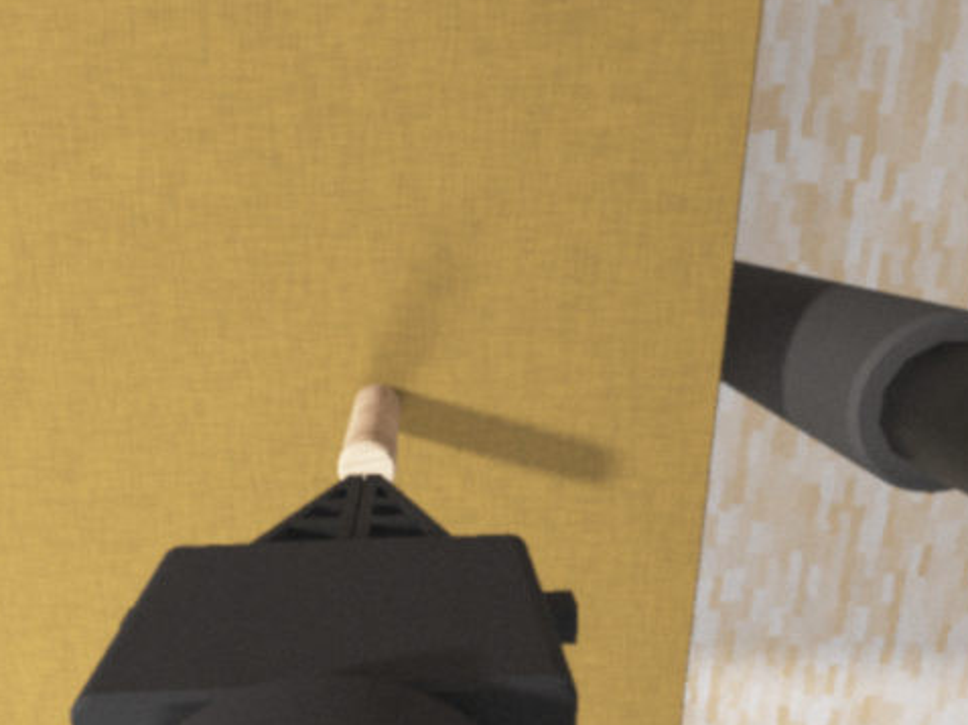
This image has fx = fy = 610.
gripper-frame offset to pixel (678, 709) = 16.3 centimetres to the right, 20.1 centimetres down, 12.1 centimetres forward
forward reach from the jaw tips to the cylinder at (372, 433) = 6.6 centimetres
